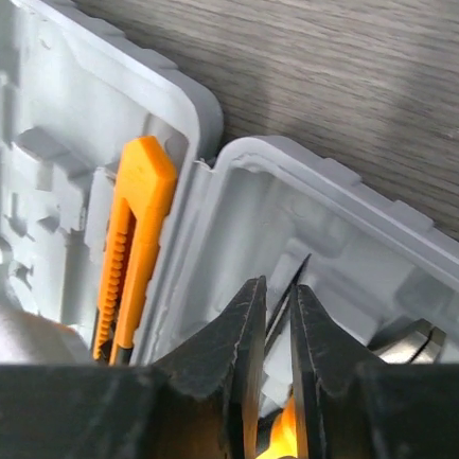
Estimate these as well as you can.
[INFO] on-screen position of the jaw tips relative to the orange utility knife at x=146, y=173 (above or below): Below
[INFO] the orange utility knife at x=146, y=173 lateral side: Left
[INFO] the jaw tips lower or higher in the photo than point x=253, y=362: Higher
